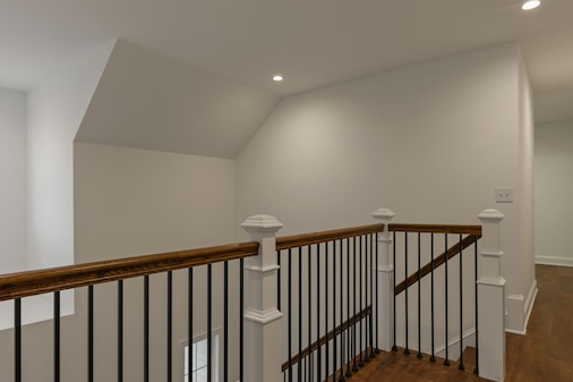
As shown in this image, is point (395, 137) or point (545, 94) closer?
point (395, 137)

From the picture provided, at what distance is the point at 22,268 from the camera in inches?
166

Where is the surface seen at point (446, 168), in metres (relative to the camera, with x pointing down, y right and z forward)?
(-0.21, 1.50, 3.52)

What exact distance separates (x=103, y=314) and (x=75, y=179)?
143 centimetres

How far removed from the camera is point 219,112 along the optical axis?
4.39 m

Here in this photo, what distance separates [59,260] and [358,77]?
3.72m

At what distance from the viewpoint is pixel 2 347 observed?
302cm

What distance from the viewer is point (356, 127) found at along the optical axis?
414 centimetres

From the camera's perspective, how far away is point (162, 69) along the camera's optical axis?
3466 millimetres

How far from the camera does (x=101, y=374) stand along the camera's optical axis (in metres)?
3.58

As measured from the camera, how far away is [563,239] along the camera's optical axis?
20.0 ft

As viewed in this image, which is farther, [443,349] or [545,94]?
[545,94]

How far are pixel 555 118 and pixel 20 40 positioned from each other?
7.13 m

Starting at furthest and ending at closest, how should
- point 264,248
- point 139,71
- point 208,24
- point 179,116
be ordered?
point 179,116
point 139,71
point 208,24
point 264,248

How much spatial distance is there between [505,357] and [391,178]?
1.86 metres

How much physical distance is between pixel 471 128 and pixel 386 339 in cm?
200

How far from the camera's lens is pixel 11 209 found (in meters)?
4.15

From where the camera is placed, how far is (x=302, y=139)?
4.59 m

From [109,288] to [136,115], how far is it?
6.04ft

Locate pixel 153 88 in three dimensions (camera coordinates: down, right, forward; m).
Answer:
(-1.02, -1.33, 3.61)

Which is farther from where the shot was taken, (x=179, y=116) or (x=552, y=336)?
(x=179, y=116)

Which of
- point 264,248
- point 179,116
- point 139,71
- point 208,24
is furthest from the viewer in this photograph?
point 179,116

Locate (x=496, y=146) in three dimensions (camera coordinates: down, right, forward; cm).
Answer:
(-38, 180, 325)
